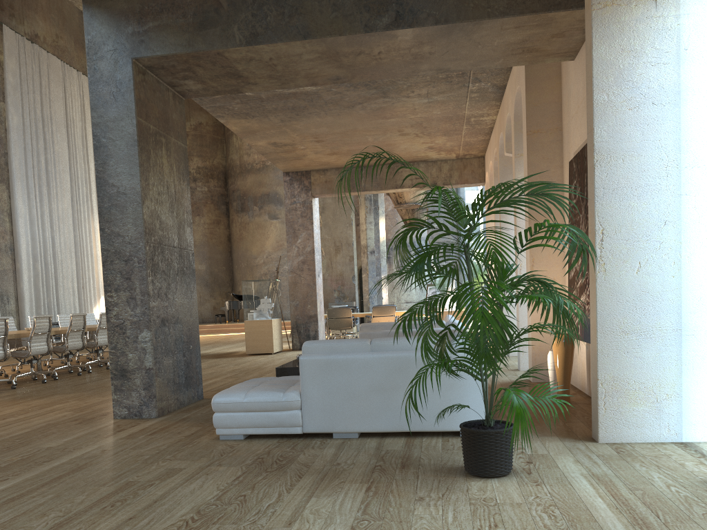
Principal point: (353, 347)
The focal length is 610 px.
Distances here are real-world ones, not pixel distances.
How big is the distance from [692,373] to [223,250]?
27012mm

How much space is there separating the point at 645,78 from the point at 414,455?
9.07 ft

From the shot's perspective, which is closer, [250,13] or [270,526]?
[270,526]

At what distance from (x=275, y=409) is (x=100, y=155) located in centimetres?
300

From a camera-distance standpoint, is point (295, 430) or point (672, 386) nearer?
point (672, 386)

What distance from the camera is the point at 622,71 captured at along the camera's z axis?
3.79 meters

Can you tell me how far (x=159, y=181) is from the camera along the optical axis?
5.87m

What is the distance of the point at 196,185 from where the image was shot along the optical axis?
27674mm

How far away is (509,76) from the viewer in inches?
312

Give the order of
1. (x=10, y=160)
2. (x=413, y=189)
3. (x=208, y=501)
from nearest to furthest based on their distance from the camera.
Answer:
(x=208, y=501) → (x=413, y=189) → (x=10, y=160)

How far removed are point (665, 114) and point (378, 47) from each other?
2.69m

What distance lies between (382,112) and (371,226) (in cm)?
983

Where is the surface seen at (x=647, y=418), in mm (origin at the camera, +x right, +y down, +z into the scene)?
(1905, 464, 3934)

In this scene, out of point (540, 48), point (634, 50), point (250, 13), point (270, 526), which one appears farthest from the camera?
point (540, 48)

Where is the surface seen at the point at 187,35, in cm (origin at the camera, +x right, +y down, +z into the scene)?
(-146, -275, 534)

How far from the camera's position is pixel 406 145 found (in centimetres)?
1129

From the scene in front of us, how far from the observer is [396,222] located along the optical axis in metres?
26.0

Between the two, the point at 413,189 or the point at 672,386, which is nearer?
the point at 672,386

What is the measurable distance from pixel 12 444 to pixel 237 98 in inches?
219

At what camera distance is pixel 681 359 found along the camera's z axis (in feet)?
12.7

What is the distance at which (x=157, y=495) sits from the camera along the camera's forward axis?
3.30 m

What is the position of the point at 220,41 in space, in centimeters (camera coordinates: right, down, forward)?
(-116, -267, 531)

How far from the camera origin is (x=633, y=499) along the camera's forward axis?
2878mm
